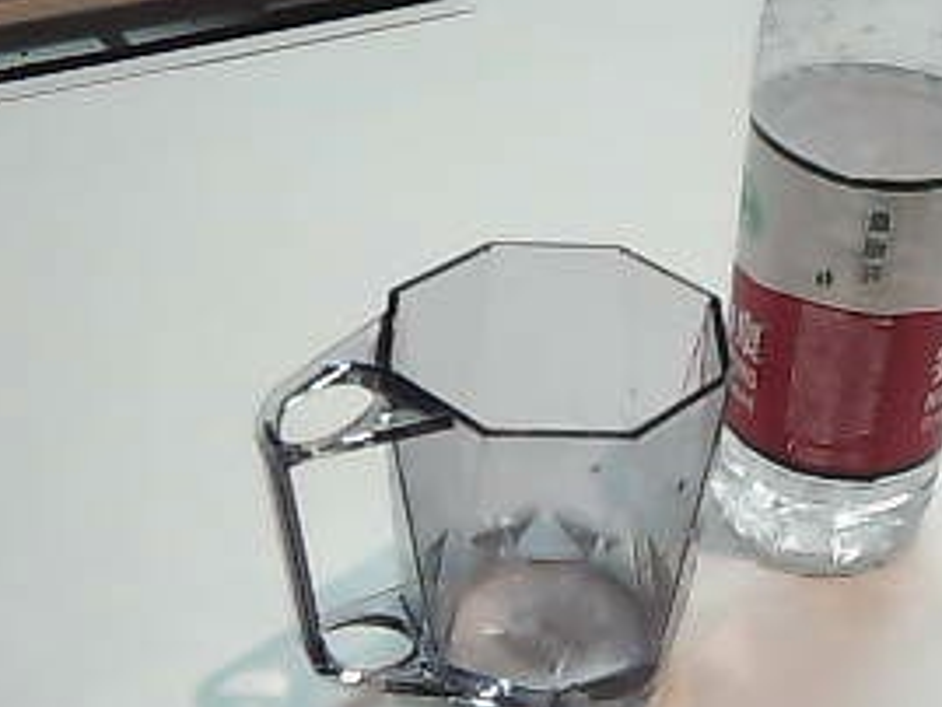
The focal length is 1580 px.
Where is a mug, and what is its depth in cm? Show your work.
Position in the image: (537, 379)
Edges: (436, 695), (522, 244)
Size in pixels = √((522 - 436)² + (695 - 244)²) = 459 px
Actual size ≈ 11.1 cm
Depth = focal length × actual size / size in pixels = 1580 × 11.1 / 459 = 38.2 cm
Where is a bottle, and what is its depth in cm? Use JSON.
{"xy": [894, 29], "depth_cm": 35.4}
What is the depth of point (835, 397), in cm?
41.0
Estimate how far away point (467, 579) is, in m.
0.359
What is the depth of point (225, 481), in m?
0.465
